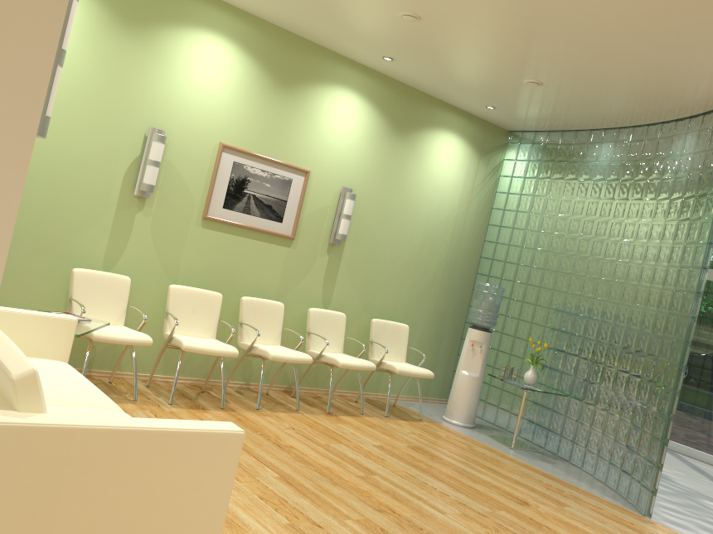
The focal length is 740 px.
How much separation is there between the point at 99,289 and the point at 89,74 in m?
1.69

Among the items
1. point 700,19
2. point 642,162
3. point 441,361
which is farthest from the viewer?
point 441,361

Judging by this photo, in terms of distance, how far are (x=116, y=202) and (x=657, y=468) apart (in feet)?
15.8

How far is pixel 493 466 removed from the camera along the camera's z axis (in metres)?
6.26

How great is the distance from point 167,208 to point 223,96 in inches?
43.4

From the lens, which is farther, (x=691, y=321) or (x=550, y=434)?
(x=550, y=434)

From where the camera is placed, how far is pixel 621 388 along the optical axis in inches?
261

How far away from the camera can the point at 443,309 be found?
8551 millimetres

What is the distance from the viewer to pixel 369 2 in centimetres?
550

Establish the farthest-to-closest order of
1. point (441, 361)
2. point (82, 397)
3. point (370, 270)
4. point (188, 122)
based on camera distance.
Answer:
1. point (441, 361)
2. point (370, 270)
3. point (188, 122)
4. point (82, 397)

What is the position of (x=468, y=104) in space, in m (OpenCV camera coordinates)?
(1.22, -1.76, 7.93)

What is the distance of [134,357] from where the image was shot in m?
5.69

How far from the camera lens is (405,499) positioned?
15.7 feet

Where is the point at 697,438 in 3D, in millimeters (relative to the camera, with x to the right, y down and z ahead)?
(4212, 2117, 9120)

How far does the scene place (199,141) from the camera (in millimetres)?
6367

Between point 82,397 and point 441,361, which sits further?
point 441,361

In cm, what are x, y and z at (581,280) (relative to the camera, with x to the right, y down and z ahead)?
(229, 13, 748)

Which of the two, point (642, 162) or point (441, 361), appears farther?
point (441, 361)

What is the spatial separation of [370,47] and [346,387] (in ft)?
11.5

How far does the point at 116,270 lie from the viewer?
20.0 ft

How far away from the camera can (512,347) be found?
8.14m

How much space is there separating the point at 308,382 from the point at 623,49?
14.1ft

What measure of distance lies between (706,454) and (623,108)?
4737 millimetres
